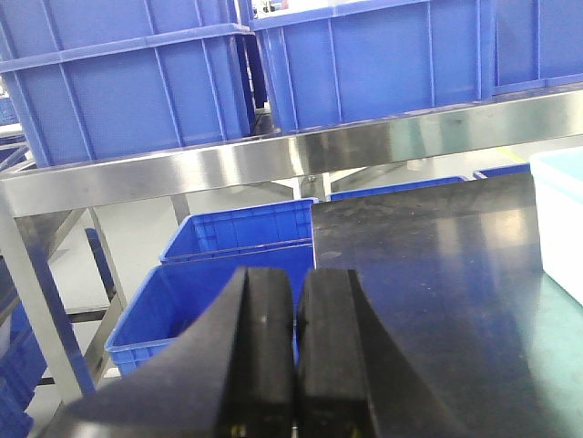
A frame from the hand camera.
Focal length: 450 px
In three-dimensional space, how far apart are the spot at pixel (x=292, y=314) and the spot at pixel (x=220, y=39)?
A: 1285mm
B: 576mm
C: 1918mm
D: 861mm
B
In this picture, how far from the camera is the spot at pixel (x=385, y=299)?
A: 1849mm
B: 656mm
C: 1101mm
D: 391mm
D
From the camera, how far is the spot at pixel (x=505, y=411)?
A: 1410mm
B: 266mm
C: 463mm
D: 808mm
B
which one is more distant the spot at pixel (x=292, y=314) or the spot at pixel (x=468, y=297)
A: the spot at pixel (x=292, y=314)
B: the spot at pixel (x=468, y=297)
B
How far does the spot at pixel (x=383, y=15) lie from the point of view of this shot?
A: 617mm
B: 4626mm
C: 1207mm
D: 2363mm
A
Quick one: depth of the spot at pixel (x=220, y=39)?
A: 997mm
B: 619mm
B
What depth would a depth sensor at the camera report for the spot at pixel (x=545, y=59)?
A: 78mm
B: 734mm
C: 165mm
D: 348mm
B
